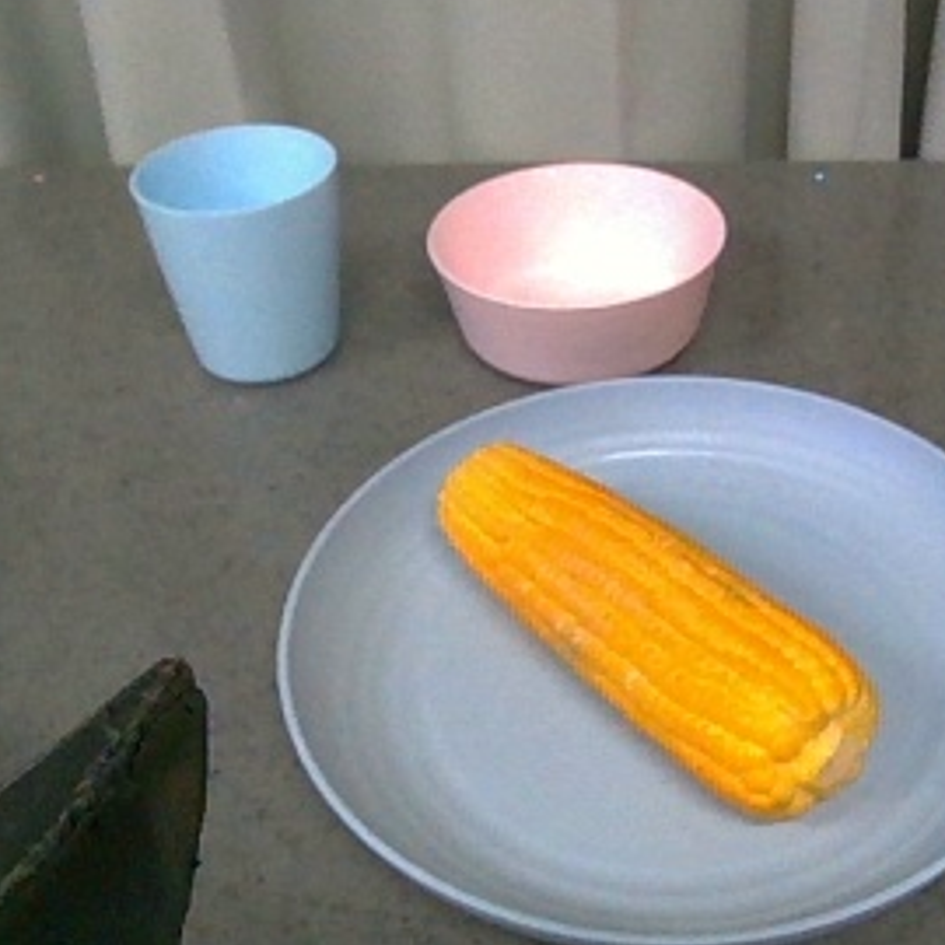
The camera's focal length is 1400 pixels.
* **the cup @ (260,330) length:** 4.0 inches
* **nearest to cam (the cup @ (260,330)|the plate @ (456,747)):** The plate
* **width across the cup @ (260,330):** 2.6 inches
